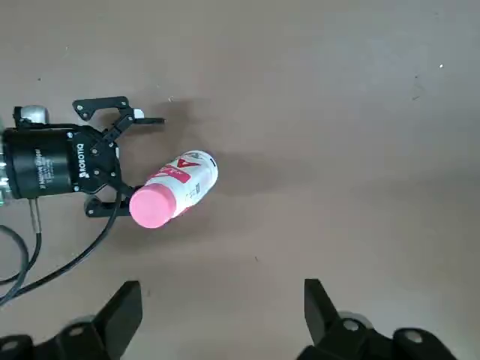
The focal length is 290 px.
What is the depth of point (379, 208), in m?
0.447
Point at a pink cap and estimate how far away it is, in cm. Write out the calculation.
Position in the image: (152, 204)
Edges: (133, 218), (172, 192)
Apparent size = √((172 - 133)² + (218 - 192)²) = 47 px
True size ≈ 4.1 cm
Distance = focal length · true size / apparent size = 290 · 4.1 / 47 = 25.3 cm
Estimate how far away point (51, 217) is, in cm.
50.0
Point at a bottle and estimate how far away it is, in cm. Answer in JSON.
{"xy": [181, 184], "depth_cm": 29.1}
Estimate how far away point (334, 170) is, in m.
0.440
